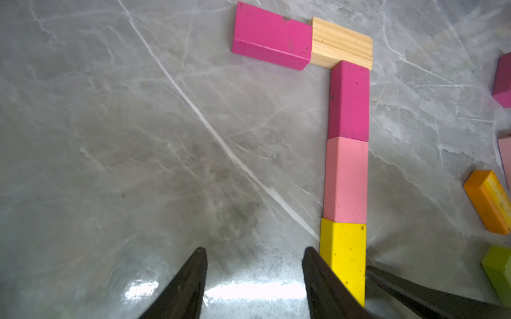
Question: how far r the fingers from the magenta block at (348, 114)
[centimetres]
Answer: Close to 12.1 centimetres.

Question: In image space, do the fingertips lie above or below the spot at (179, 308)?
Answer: The fingertips appear above the spot at (179, 308) in the picture.

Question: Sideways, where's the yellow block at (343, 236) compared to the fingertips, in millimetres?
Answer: Looks like 65 millimetres right.

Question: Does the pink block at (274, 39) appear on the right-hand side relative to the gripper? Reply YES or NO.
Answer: YES.

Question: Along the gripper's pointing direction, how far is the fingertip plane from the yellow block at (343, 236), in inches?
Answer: The yellow block at (343, 236): 1.2 inches.

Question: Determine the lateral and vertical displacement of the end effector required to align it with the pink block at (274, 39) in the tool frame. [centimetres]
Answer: You'd move 1.5 centimetres right and 10.1 centimetres up.

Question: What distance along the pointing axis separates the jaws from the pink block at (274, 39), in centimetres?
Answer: About 9.1 centimetres along the axis.

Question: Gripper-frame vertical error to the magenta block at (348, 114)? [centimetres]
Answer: You'd move 5.2 centimetres up.

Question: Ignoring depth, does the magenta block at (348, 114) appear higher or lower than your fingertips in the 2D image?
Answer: In the 2D image, the magenta block at (348, 114) appears higher than the fingertips.

